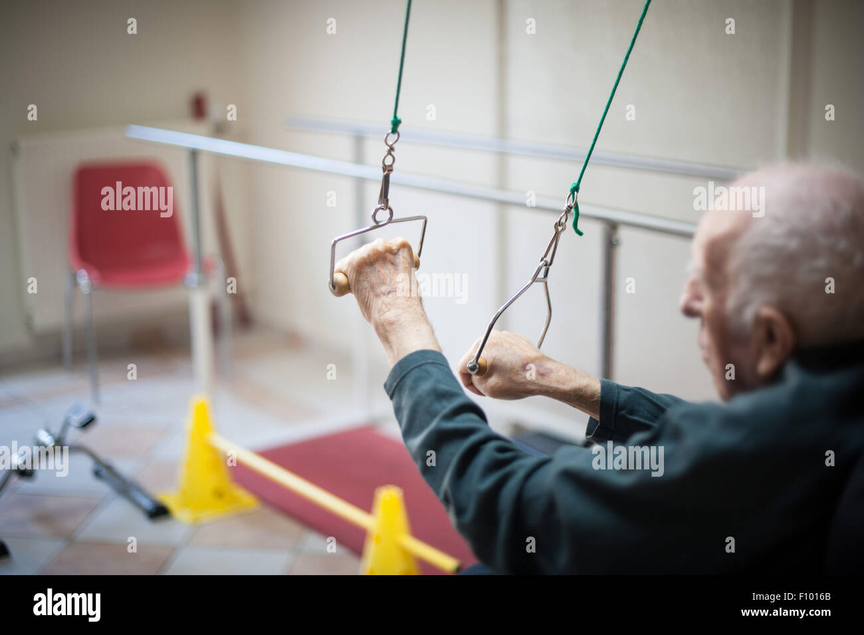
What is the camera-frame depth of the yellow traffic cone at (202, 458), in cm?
285.9
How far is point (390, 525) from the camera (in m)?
2.336
